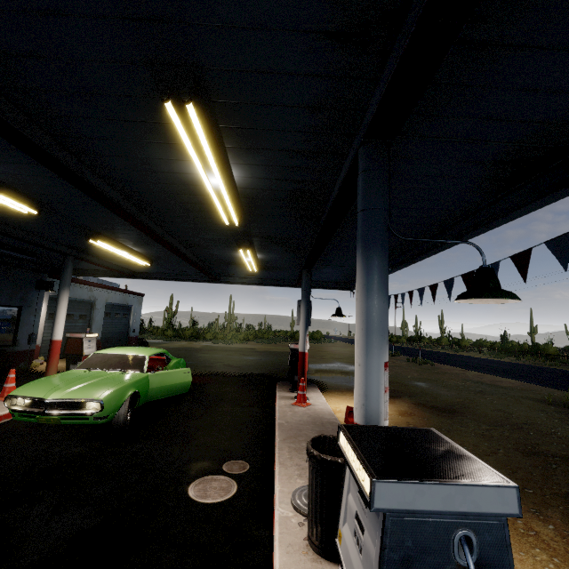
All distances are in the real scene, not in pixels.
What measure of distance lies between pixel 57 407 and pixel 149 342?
29689 mm

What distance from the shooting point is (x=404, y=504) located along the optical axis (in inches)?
47.3

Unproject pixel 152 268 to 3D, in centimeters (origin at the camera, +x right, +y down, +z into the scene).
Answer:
(-534, -63, 1150)

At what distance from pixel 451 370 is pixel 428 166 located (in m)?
16.9

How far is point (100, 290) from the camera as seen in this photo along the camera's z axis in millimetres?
17797

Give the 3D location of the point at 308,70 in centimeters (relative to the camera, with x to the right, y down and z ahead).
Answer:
(18, -164, 219)

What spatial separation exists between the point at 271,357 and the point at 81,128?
19.0 meters

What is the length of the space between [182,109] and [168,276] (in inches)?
429

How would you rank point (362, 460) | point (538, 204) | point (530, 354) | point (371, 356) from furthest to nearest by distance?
point (530, 354)
point (538, 204)
point (371, 356)
point (362, 460)

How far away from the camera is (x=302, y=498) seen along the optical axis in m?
3.50

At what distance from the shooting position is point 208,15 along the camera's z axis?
1.83m

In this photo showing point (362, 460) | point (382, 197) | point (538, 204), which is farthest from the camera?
point (538, 204)

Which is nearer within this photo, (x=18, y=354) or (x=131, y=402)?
(x=131, y=402)

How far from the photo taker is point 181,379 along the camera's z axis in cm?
782

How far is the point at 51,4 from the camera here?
1.81 meters

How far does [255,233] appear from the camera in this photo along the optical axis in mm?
6230

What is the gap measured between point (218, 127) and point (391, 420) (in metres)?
7.49

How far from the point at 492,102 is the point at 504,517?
2904 millimetres

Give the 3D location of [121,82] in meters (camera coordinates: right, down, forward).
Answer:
(-1.37, -1.70, 2.38)

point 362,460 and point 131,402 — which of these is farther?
point 131,402

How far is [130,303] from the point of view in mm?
21422

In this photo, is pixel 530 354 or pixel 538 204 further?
pixel 530 354

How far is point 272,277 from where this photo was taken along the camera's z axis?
12.2 metres
